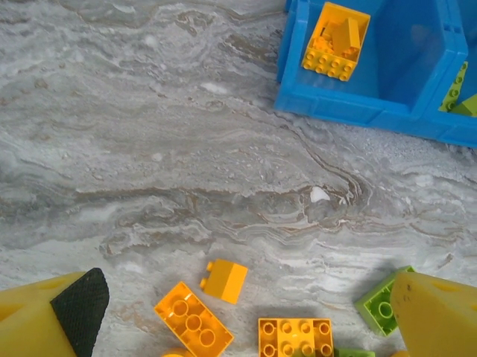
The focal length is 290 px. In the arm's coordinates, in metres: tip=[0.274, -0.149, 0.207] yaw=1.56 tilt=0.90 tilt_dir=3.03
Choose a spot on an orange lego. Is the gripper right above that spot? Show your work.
Orange lego: pixel (199, 330)
Spot straight below the gripper: (221, 308)
Gap right in the image ≈ -0.019 m
Gap up in the image ≈ -0.017 m
Image right, in the arm's axes = (cos(yaw), sin(yaw)) = (cos(1.56), sin(1.56)) = (0.011, 1.000)
Image up, in the arm's axes = (-sin(yaw), cos(yaw)) = (-1.000, 0.011)
Move = gap right × image right + gap up × image up = -0.019 × (0.011, 1.000) + (-0.017) × (-1.000, 0.011) = (0.017, -0.019) m
Target = tip + move = (0.274, -0.149) + (0.017, -0.019) = (0.291, -0.168) m
Length of the move = √(0.017² + (-0.019)²) = 0.025 m
Lined up (within 0.02 m)? 0.025 ≥ 0.02, so no
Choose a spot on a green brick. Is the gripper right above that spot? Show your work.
Green brick: pixel (373, 306)
Spot straight below the gripper: (221, 308)
Gap right in the image ≈ 0.136 m
Gap up in the image ≈ 0.001 m
Image right, in the arm's axes = (cos(yaw), sin(yaw)) = (cos(1.56), sin(1.56)) = (0.011, 1.000)
Image up, in the arm's axes = (-sin(yaw), cos(yaw)) = (-1.000, 0.011)
Move = gap right × image right + gap up × image up = 0.136 × (0.011, 1.000) + 0.001 × (-1.000, 0.011) = (0.000, 0.136) m
Target = tip + move = (0.274, -0.149) + (0.000, 0.136) = (0.274, -0.013) m
Length of the move = √(0.000² + 0.136²) = 0.136 m
Lined up (within 0.02 m)? 0.136 ≥ 0.02, so no
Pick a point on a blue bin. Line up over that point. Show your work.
Blue bin: pixel (414, 52)
Spot straight below the gripper: (221, 308)
Gap right in the image ≈ 0.200 m
Gap up in the image ≈ 0.254 m
Image right, in the arm's axes = (cos(yaw), sin(yaw)) = (cos(1.56), sin(1.56)) = (0.011, 1.000)
Image up, in the arm's axes = (-sin(yaw), cos(yaw)) = (-1.000, 0.011)
Move = gap right × image right + gap up × image up = 0.200 × (0.011, 1.000) + 0.254 × (-1.000, 0.011) = (-0.252, 0.203) m
Target = tip + move = (0.274, -0.149) + (-0.252, 0.203) = (0.022, 0.054) m
Length of the move = √((-0.252)² + 0.203²) = 0.324 m
Lined up before moving (within 0.02 m)? 0.324 ≥ 0.02, so no
